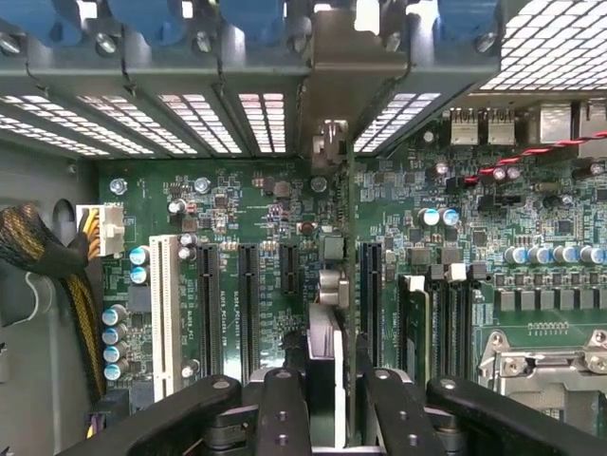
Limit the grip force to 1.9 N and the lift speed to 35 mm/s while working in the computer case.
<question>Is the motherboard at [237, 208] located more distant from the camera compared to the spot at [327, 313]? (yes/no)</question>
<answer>yes</answer>
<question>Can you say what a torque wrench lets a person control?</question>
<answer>How tightly a fastener is turned</answer>
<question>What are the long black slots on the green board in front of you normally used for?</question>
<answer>Plugging in expansion cards</answer>
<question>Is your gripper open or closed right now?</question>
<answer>It looks nearly closed, with its fingers on either side of an upright card.</answer>
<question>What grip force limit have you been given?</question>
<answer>1.9 N</answer>
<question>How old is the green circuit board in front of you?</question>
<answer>I can't tell its age from the photo.</answer>
